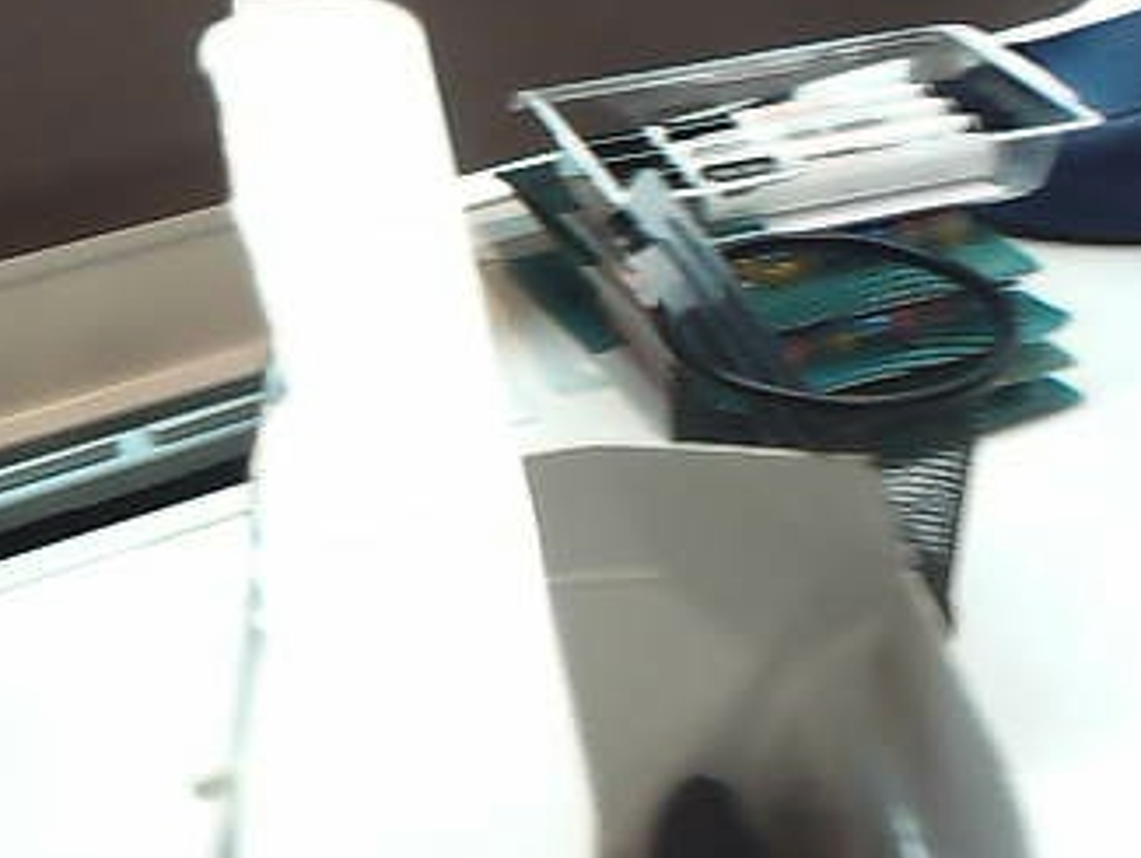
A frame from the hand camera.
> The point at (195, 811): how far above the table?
approximately 0.0 centimetres
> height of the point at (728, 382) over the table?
approximately 9.2 centimetres
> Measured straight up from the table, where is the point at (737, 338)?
approximately 9.4 centimetres
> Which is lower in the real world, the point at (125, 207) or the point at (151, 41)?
the point at (125, 207)
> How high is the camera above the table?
approximately 31.6 centimetres
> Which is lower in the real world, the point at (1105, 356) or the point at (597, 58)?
the point at (1105, 356)
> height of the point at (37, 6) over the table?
approximately 13.5 centimetres
